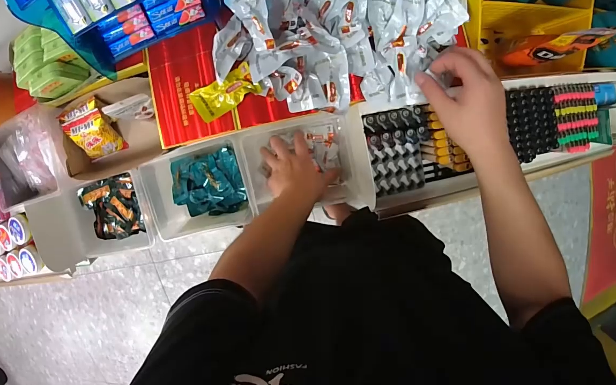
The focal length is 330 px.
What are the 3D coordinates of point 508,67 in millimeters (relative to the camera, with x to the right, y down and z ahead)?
(339, -211, 450)

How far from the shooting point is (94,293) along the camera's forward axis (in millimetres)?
1394

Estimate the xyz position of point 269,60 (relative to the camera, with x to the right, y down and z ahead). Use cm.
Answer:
(-4.5, -15.4, 36.0)

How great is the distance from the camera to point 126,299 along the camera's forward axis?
56.80 inches

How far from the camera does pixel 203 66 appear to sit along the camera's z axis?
38.1 cm

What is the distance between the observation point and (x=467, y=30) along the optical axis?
14.92 inches

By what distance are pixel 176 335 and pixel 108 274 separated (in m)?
1.445

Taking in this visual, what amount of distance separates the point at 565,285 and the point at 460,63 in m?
0.286

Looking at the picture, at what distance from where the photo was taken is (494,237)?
0.343 meters

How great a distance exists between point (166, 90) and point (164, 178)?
0.316 m

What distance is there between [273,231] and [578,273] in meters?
1.962

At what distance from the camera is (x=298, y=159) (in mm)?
566

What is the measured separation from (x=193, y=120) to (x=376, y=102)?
0.234m

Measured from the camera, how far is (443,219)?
137.6 centimetres

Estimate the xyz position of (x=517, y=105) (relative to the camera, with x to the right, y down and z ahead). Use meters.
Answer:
(0.301, -0.124, 0.389)

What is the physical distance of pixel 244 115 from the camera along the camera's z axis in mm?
400

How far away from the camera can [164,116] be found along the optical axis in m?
0.397
